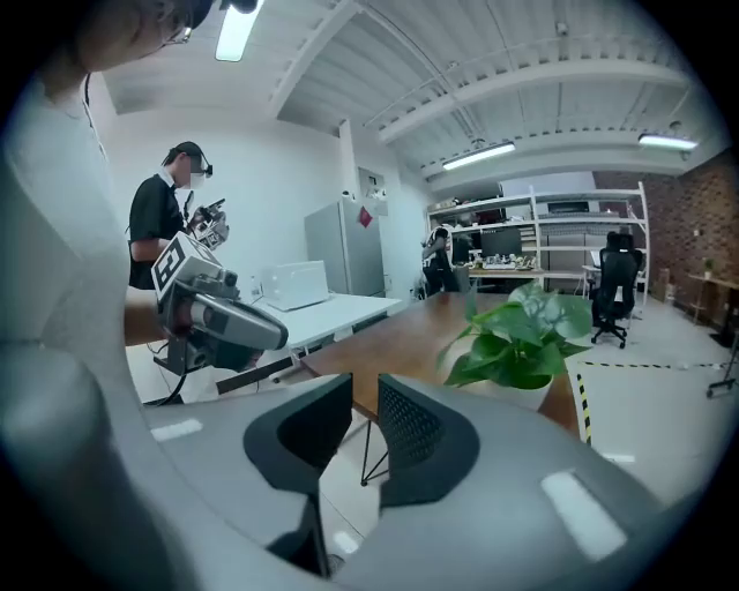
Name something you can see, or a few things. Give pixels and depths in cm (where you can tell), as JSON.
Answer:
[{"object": "potted plant", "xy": [522, 335]}, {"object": "white table", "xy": [336, 306]}, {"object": "wooden table", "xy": [425, 330], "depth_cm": 57.7}, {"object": "person", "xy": [162, 225]}]

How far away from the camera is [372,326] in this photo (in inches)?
26.11

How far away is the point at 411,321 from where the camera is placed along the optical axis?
2.210 feet

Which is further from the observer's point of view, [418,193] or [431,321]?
[418,193]

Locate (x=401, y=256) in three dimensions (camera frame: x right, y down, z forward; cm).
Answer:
(52.2, -54.8, 257.2)

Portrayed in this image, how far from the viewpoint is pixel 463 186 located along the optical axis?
3190 mm

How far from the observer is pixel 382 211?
2.202 meters

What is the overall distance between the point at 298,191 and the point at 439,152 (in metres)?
2.759

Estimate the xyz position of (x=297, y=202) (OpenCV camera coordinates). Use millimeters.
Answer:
(-711, -937, 1626)

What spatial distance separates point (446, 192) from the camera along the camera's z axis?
3.548 m

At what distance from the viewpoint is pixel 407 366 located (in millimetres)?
399

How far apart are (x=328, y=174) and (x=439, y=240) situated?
1496 millimetres

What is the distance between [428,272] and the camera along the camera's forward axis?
7.524ft

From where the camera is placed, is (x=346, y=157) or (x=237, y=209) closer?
(x=237, y=209)

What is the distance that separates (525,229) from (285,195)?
3449 mm

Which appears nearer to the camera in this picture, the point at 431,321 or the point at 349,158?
the point at 431,321

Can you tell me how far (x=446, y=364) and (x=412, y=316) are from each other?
13.54 inches

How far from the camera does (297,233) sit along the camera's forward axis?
1.649 meters
